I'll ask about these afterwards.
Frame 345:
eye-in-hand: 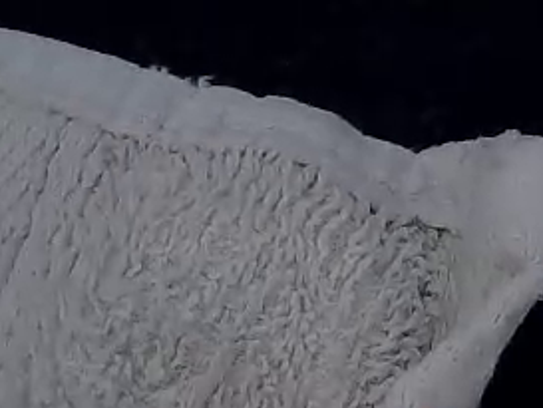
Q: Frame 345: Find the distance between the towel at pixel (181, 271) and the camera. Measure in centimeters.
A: It's 12.7 cm away.
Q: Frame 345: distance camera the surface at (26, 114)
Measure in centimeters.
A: Roughly 13.8 cm from the viewpoint.
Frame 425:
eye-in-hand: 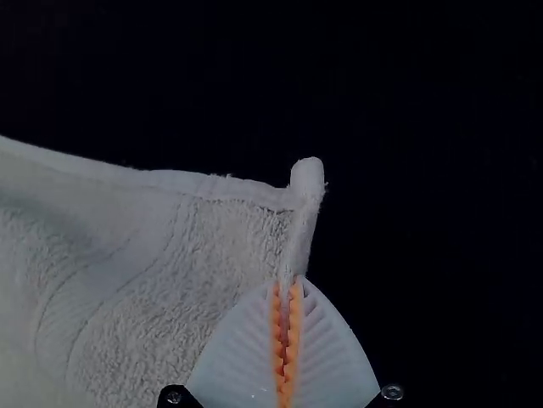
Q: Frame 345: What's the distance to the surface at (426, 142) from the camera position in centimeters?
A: The surface at (426, 142) sits about 12.5 cm away.
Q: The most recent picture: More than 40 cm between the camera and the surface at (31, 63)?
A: No
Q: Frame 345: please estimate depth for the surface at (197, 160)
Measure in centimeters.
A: It's about 13.1 cm away.
